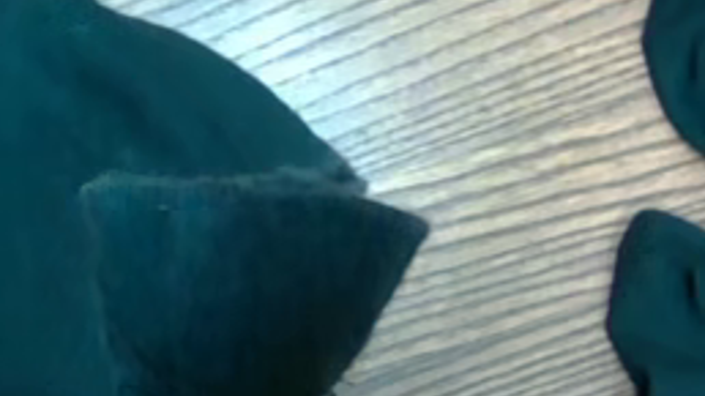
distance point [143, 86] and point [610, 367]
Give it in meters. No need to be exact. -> Somewhere around 0.22 meters.
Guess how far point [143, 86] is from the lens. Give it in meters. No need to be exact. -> 0.35 meters, roughly.
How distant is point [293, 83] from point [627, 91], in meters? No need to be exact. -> Close to 0.14 meters.
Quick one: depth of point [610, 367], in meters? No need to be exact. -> The camera is 0.37 meters from point [610, 367].
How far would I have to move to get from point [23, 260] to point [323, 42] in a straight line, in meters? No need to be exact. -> The distance is about 0.15 meters.
